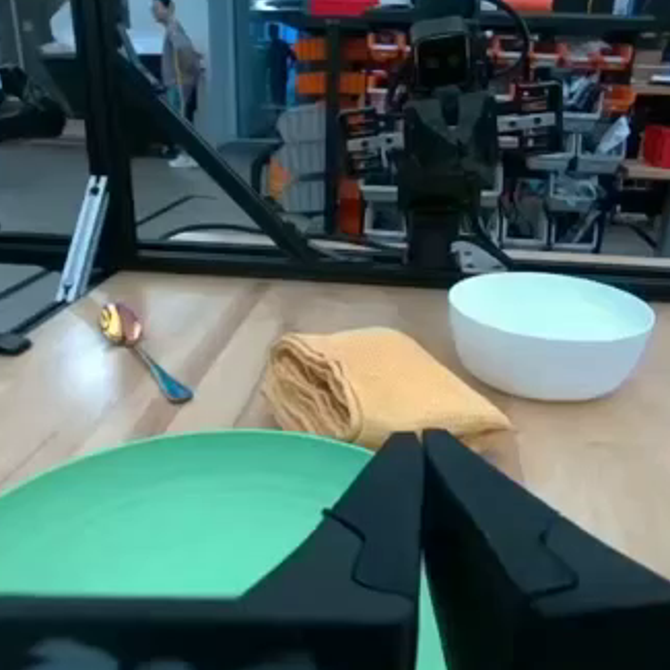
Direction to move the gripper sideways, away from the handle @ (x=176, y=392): right.
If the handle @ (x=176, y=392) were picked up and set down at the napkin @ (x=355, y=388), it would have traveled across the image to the right.
